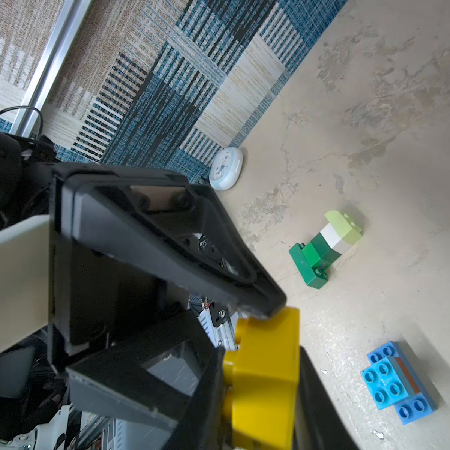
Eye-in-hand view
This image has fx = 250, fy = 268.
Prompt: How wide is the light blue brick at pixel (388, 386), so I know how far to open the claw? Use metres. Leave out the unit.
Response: 0.036

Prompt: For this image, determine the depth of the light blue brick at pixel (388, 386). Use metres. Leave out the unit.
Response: 0.233

